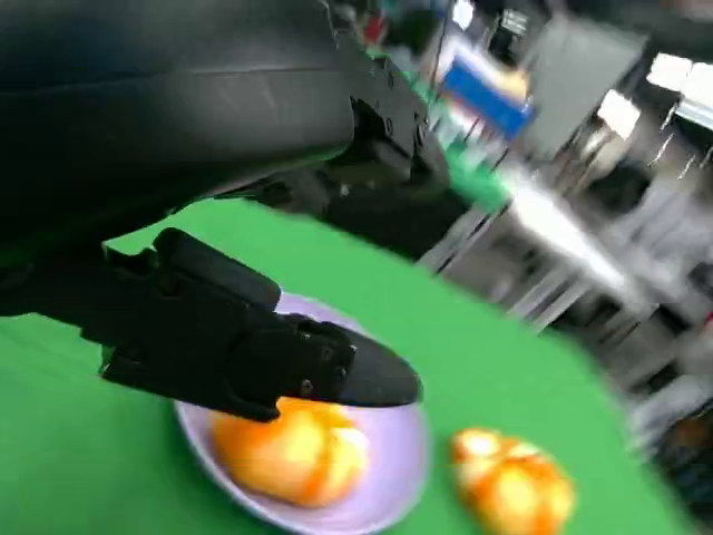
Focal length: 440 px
**Question:** Find the depth of the point at [540, 105]. Report lengths in meters.
**Answer:** 1.44 meters.

**Question:** Straight-line distance, the point at [574, 48] to the point at [540, 105]? Report lengths in meters.
**Answer:** 0.19 meters.

**Question:** Please tell me the depth of the point at [574, 48] as seen from the camera. Report lengths in meters.
**Answer:** 1.38 meters.

**Question:** The point at [559, 115] is how far from the camera? Report lengths in meters.
**Answer:** 1.37 meters.

**Question:** Could you figure out which of the point at [576, 32] and the point at [178, 439] is farther away?
**Answer:** The point at [576, 32].

**Question:** What's the distance from my viewpoint to the point at [70, 431]? Report lengths in meters.
**Answer:** 0.23 meters.

**Question:** Guess how far the point at [78, 507] is from the lens. Report lengths in meters.
**Answer:** 0.21 meters.

